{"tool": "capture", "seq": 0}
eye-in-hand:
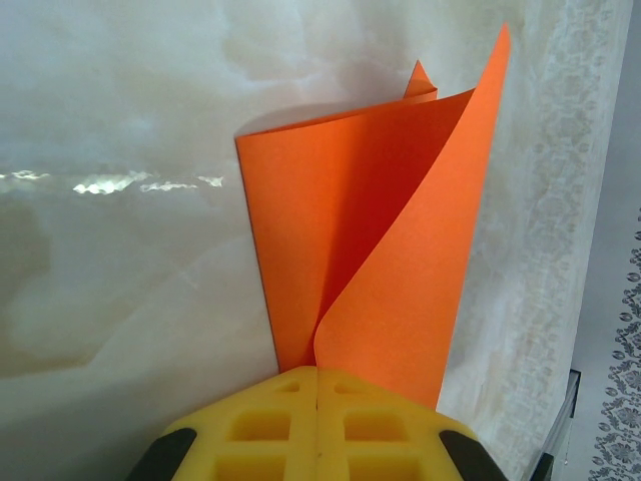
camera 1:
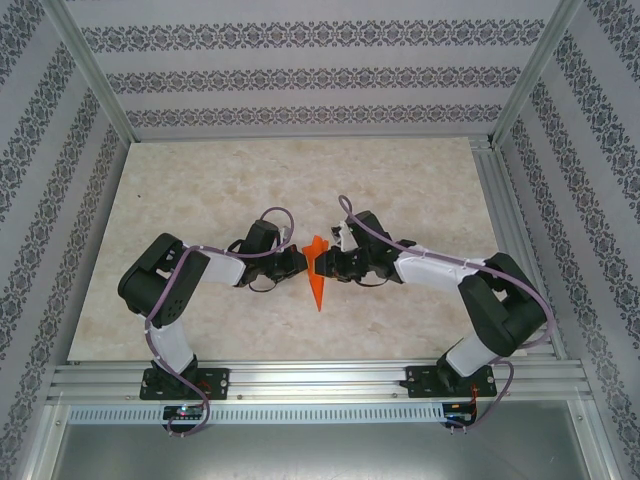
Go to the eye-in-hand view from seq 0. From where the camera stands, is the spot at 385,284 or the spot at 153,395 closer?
The spot at 153,395.
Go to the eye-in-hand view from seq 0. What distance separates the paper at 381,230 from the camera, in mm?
About 92 millimetres.
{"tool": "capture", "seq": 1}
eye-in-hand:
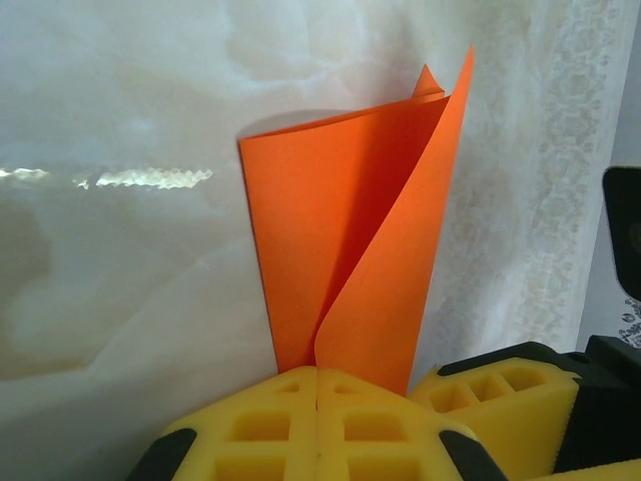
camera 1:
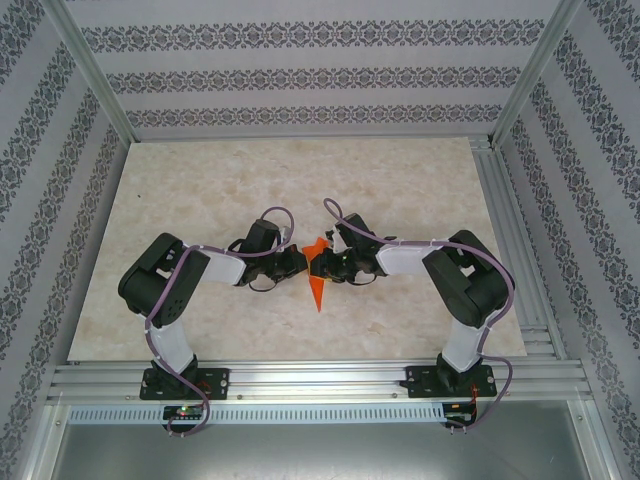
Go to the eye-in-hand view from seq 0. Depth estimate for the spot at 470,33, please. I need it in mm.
About 138 millimetres.
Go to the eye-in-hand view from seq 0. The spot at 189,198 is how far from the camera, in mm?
About 67 millimetres.
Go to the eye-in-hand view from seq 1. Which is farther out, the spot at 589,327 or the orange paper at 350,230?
The spot at 589,327.
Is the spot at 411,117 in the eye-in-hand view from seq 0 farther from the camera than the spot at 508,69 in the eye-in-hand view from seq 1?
No.
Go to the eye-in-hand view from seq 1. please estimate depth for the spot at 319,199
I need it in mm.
About 86 millimetres.
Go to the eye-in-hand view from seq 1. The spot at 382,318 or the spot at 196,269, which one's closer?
The spot at 196,269.
